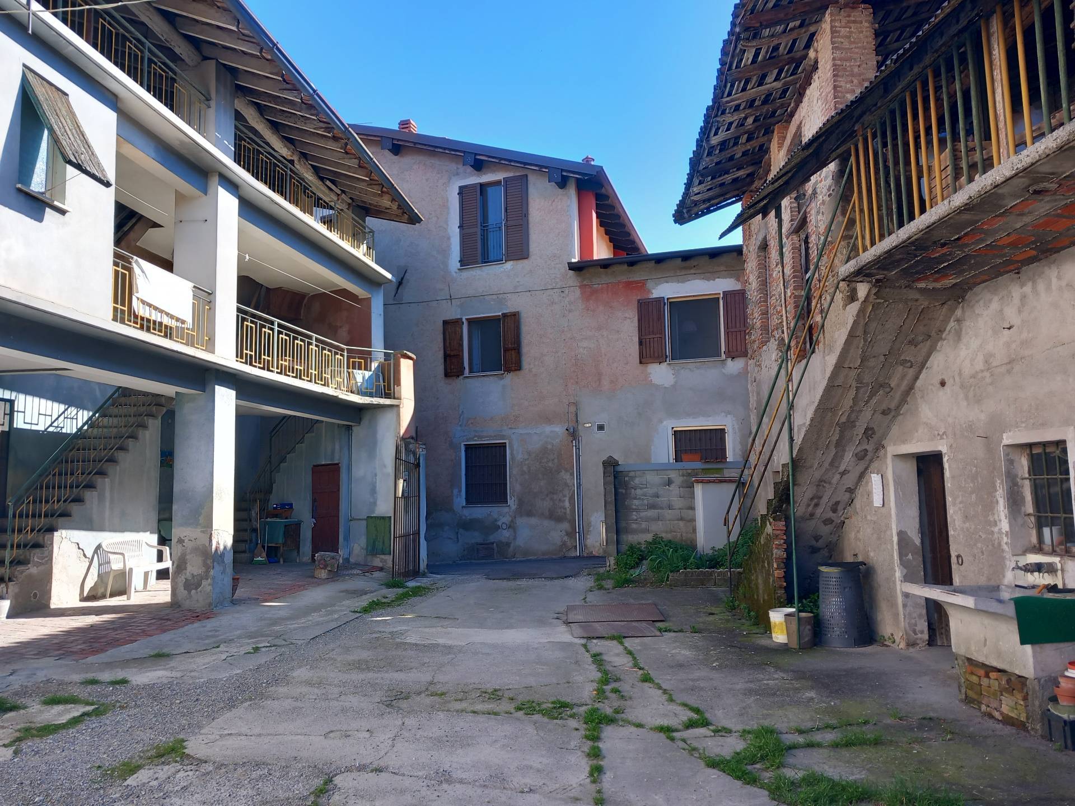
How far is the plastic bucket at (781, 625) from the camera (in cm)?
793.8
